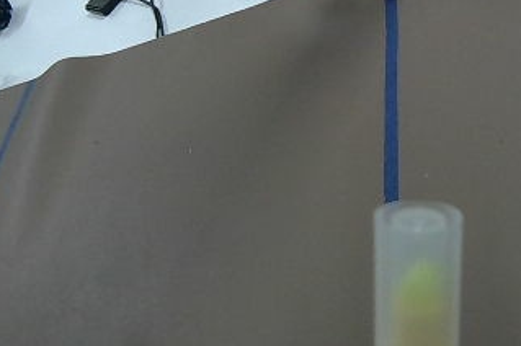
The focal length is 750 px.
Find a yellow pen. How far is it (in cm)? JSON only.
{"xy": [417, 234], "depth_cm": 13.4}
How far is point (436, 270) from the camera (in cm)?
13.5
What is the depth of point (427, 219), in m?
0.138
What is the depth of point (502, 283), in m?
0.410
